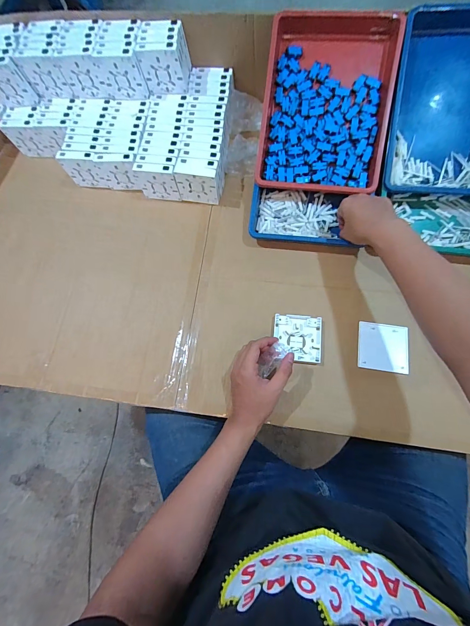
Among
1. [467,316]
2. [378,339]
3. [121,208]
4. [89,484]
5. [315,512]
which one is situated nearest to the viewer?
[467,316]

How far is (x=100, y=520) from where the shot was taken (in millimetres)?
1104

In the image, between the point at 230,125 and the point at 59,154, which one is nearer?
the point at 59,154

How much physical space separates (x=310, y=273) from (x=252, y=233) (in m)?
0.14

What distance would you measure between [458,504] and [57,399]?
1378mm

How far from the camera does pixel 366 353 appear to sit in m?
0.52

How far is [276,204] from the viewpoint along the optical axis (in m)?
0.62

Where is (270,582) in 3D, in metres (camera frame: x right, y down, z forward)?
(0.032, 0.246, 0.265)

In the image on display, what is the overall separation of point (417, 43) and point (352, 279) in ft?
1.45

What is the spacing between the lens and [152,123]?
0.63m

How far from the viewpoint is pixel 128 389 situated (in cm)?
54.2

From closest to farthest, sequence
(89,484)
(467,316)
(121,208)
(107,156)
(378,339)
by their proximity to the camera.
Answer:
(467,316)
(378,339)
(107,156)
(121,208)
(89,484)

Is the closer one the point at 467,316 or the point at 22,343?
the point at 467,316

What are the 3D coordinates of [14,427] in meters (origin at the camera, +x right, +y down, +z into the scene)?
(-0.939, 0.489, 1.235)

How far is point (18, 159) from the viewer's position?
759mm

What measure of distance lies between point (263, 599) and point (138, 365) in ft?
1.32

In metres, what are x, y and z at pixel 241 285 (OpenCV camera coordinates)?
(0.014, -0.056, 0.599)

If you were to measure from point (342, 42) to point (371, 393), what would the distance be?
670 millimetres

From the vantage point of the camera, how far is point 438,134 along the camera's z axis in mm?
555

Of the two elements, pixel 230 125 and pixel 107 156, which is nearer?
pixel 107 156

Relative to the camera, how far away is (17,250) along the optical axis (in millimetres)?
656

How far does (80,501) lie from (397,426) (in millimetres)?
1227

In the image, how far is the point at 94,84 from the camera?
64.1cm
